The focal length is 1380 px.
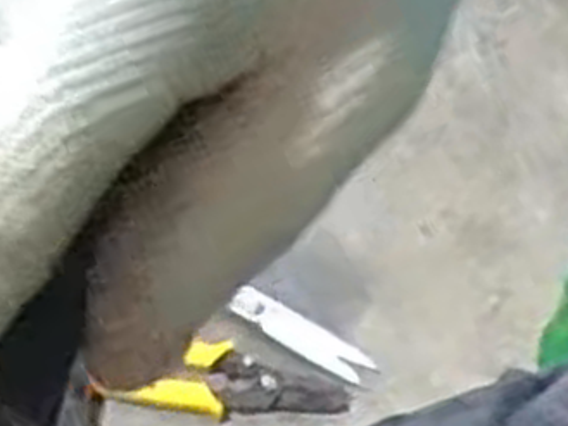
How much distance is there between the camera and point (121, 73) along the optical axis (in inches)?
7.76

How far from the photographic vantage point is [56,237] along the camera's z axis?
201 millimetres

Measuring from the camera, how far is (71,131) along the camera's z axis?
0.20 meters

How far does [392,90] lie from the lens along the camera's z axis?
22.4 centimetres

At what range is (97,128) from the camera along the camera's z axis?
19.8 centimetres

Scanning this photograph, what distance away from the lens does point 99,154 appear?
200 millimetres

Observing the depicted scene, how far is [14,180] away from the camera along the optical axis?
0.634 ft

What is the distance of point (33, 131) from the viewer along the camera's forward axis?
19.3 cm
